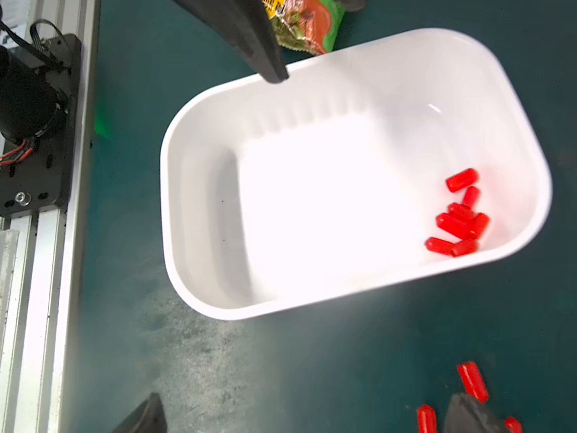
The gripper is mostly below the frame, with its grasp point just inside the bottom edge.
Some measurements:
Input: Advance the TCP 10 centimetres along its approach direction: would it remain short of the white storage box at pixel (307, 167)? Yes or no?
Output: yes
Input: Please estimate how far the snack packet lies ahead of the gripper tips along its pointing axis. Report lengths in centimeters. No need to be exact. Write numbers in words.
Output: twenty-nine centimetres
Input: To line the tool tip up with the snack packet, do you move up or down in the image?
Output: up
